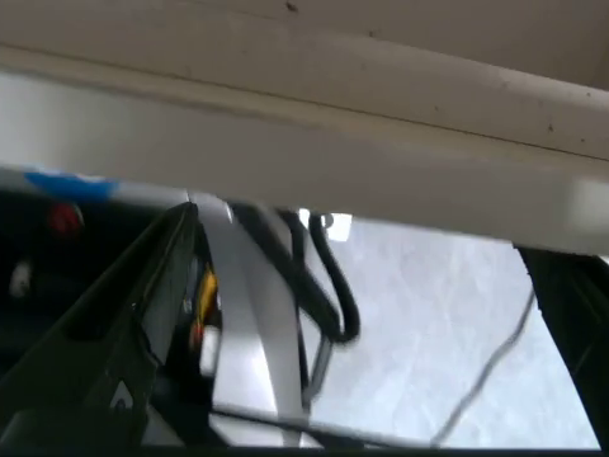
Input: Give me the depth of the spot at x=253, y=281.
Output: 42 centimeters
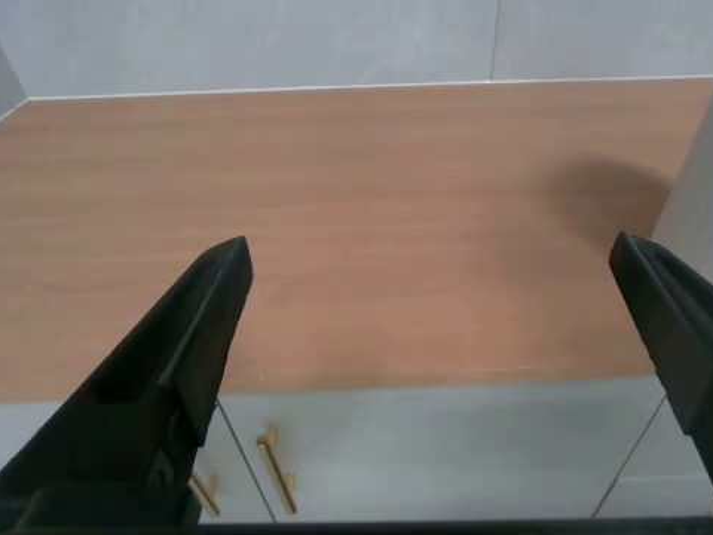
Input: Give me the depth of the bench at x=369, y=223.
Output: 51 centimeters
